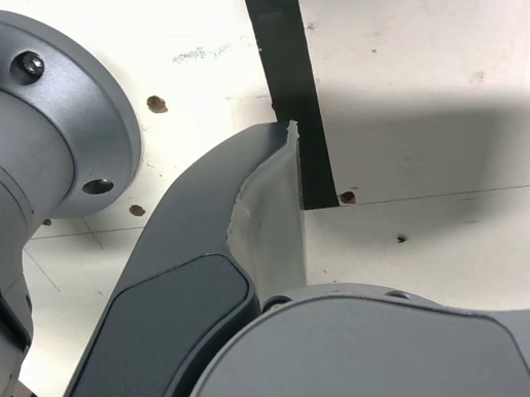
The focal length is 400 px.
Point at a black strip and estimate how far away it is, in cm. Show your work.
Position in the image: (280, 49)
Endpoints: (263, 65), (307, 54)
Apparent size = sqrt((307 - 263)**2 + (65 - 54)**2) = 45 px
True size ~ 1.9 cm
Distance from the camera = focal length * true size / apparent size = 400 * 1.9 / 45 = 16.9 cm
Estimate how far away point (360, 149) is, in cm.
19.0
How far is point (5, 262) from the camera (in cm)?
13.4
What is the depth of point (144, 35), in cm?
16.4
